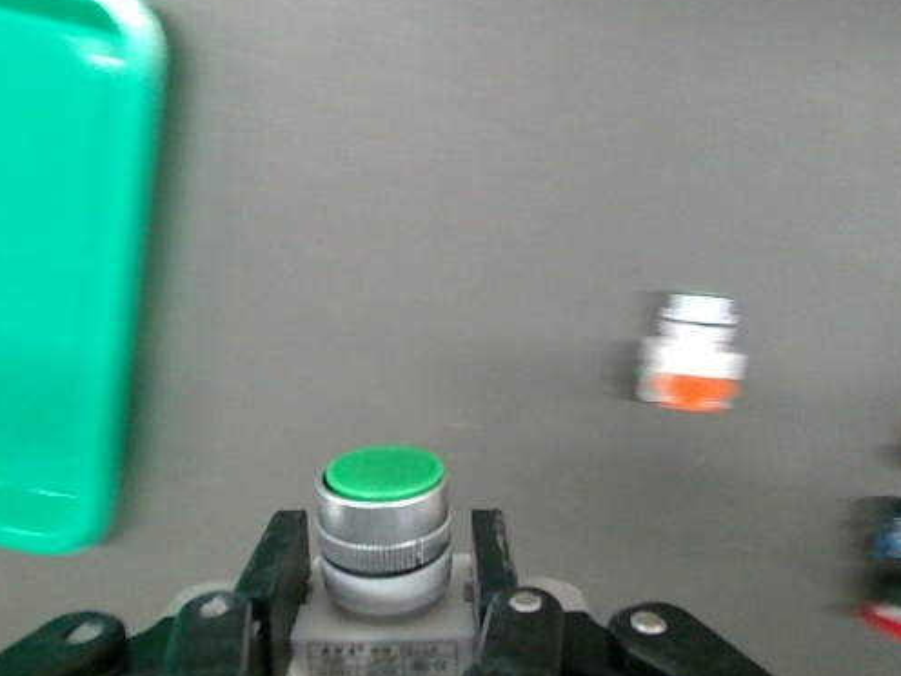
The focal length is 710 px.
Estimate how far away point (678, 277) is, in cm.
39.7
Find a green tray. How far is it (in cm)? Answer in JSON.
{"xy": [6, 75], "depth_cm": 39.1}
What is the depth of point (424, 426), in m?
0.422
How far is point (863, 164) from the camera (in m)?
0.380
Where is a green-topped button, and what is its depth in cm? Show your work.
Pixel: (378, 475)
Edge pixels: (326, 475), (444, 475)
Span in pixels = 444 - 326 = 118 px
Actual span ≈ 2.5 cm
Depth = focal length × actual span / span in pixels = 710 × 2.5 / 118 = 15.0 cm
